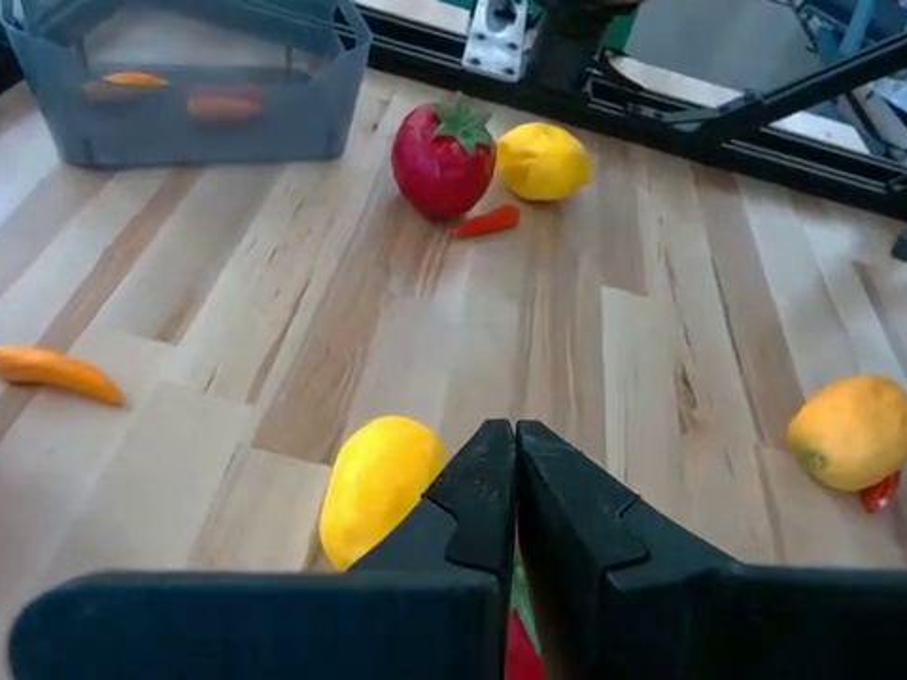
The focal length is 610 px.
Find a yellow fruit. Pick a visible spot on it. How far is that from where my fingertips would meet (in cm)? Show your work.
Where the fingertips would meet: at (519, 452), depth: about 11.0 cm
Yellow fruit: at (380, 480), depth: about 22.9 cm
Forward = object depth - fingertip depth = 22.9 - 11.0 = 11.9 cm
Right of the fingertips: about -4.1 cm
Down from the fingertips: about 3.2 cm
Total distance = sqrt(forward^2 + right^2 + down^2) = sqrt(11.9^2 + (-4.1)^2 + 3.2^2) = 13.0 cm
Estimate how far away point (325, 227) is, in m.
0.378
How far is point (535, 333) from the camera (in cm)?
36.1
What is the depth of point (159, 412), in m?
0.275
